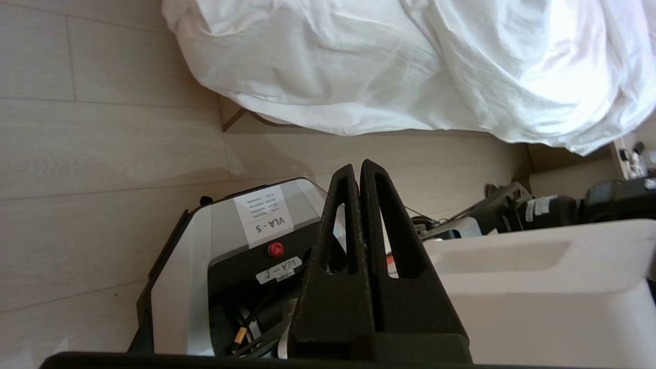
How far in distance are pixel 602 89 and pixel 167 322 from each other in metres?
1.307

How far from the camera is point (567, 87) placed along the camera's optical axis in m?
0.805

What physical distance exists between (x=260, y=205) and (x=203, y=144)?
0.325 meters

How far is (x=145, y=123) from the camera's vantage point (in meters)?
0.777

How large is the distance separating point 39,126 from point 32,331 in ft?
1.273

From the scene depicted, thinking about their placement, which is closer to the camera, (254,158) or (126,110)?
(126,110)

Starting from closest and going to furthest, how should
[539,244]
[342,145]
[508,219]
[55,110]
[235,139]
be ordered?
1. [539,244]
2. [508,219]
3. [55,110]
4. [235,139]
5. [342,145]

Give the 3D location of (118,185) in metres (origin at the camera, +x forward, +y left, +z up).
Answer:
(0.724, 0.459, 0.008)

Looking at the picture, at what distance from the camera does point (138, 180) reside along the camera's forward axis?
2.462 feet

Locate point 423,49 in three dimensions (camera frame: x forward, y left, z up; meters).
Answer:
(0.559, -0.158, 0.234)

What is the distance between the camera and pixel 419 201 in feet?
4.431

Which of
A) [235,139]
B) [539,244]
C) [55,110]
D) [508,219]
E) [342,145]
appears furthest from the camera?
[342,145]

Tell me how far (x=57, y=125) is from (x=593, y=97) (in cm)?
138.7

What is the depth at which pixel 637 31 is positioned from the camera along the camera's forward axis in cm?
102.4

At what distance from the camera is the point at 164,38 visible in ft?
2.766

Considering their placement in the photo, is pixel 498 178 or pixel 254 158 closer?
pixel 254 158

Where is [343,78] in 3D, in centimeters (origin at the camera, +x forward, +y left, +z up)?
(57.3, -2.5, 19.0)

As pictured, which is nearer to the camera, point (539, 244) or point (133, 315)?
point (539, 244)

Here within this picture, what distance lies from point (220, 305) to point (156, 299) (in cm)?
11.3

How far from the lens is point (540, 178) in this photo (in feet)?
5.967

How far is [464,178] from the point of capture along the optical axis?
5.205ft

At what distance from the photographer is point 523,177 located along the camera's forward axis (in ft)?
6.482

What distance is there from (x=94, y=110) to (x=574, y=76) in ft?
3.700
